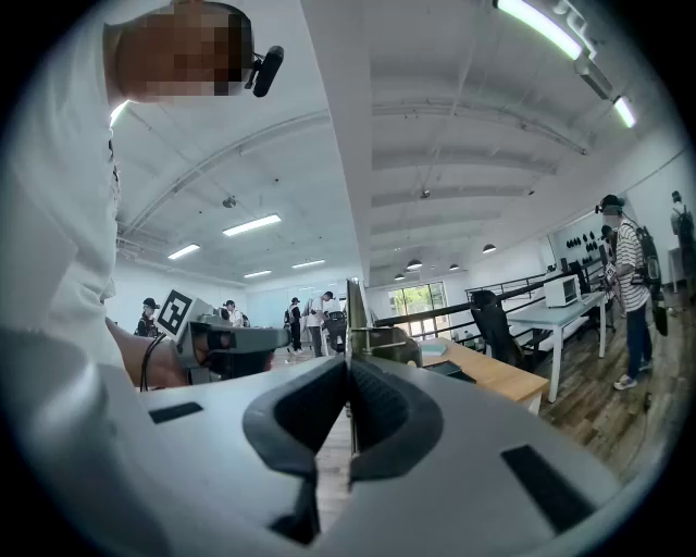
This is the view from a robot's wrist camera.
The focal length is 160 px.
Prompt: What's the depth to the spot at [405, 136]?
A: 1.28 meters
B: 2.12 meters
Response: B

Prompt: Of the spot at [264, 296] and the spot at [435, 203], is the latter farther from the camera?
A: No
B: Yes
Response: A

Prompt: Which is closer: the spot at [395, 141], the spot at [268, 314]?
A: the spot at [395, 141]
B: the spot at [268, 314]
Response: A

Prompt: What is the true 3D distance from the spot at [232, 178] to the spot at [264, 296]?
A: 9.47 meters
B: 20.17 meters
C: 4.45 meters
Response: C

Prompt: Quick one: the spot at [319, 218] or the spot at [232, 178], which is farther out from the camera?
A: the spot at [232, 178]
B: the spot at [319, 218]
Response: B

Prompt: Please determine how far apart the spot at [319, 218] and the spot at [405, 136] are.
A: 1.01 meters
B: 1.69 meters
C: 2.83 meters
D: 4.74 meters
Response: C

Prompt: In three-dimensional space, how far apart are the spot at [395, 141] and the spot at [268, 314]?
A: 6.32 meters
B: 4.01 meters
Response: A

